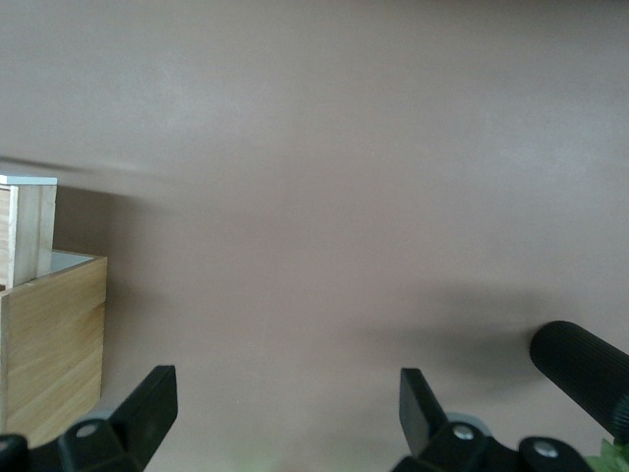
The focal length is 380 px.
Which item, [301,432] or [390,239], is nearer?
[390,239]

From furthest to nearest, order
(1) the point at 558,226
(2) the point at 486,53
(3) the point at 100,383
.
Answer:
(3) the point at 100,383 → (1) the point at 558,226 → (2) the point at 486,53

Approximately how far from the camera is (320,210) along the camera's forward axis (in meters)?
0.589

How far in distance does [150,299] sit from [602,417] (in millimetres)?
646

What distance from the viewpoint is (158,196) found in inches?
23.23

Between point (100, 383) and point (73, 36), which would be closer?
point (73, 36)

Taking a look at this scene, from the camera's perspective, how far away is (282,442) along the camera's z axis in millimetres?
661

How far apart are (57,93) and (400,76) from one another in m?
0.512

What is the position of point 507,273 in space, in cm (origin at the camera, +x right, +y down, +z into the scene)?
(30.3, 5.8, 60.1)

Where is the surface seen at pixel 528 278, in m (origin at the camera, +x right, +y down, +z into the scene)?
(0.337, 0.066, 0.602)

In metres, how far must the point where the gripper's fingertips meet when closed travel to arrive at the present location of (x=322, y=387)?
0.516

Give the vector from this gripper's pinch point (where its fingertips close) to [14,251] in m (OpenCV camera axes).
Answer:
(-0.334, -0.044, 0.265)

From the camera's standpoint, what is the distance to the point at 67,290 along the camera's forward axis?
1.701 ft

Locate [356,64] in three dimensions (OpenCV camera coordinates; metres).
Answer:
(0.057, -0.252, 0.551)

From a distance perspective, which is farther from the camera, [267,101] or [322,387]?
[322,387]

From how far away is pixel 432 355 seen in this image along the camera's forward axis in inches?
24.71

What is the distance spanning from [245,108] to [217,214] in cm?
16.6

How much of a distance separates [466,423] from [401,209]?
49.7 cm

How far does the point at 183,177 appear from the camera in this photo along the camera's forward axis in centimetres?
58.4

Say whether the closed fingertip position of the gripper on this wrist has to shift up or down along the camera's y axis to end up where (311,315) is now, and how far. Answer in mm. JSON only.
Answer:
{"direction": "down", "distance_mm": 66}

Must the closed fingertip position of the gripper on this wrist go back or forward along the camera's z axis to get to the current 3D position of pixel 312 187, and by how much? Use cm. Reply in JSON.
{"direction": "forward", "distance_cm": 42.0}

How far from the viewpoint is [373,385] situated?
63.9cm

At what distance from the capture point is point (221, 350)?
2.078ft

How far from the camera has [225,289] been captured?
0.615 meters

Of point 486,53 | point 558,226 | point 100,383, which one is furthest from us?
point 100,383

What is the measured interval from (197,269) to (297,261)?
0.162 m

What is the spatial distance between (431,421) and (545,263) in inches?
23.00
